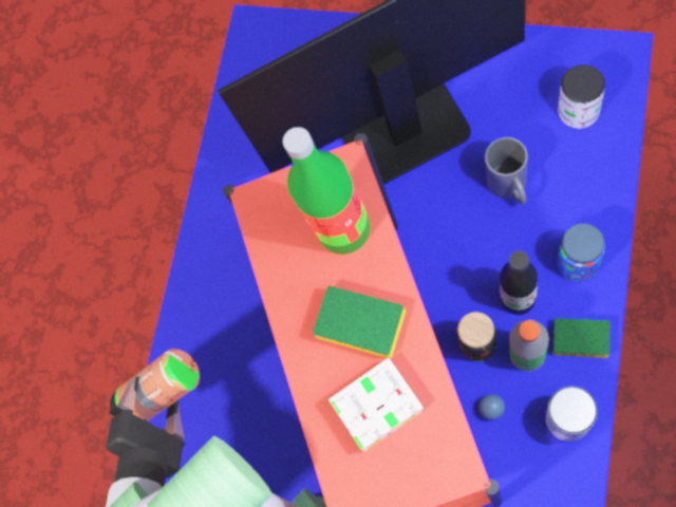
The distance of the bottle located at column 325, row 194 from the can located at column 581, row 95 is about 0.68 m.
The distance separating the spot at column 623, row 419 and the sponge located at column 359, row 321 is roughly 1.39 m.
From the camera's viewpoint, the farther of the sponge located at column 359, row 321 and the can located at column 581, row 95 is the can.
